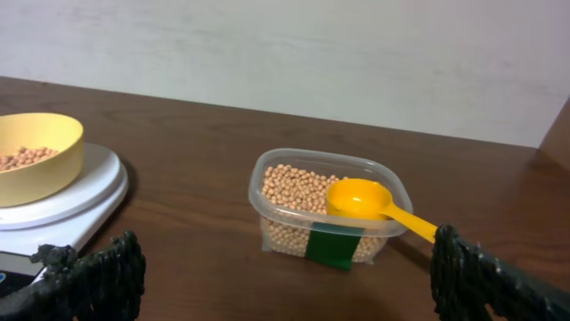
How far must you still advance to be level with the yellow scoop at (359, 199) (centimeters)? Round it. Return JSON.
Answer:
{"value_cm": 20}
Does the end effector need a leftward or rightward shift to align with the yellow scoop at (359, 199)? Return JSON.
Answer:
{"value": "right"}
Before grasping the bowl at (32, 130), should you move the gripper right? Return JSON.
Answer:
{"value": false}
